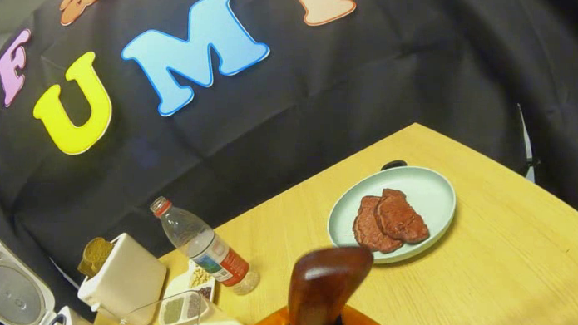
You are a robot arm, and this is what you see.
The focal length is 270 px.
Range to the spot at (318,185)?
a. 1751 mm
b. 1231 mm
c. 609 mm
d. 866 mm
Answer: c. 609 mm
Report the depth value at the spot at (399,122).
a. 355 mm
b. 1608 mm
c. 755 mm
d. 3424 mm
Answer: c. 755 mm
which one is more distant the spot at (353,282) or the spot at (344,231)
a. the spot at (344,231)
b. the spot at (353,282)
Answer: a. the spot at (344,231)
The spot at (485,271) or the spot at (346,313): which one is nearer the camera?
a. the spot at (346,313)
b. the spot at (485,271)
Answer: a. the spot at (346,313)
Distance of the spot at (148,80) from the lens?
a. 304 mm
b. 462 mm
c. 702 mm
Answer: c. 702 mm
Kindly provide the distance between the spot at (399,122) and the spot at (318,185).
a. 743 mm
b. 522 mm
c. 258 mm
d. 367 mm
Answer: d. 367 mm
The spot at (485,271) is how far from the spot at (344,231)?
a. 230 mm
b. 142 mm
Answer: a. 230 mm
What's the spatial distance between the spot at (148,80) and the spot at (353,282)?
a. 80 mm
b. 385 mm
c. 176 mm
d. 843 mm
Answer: d. 843 mm
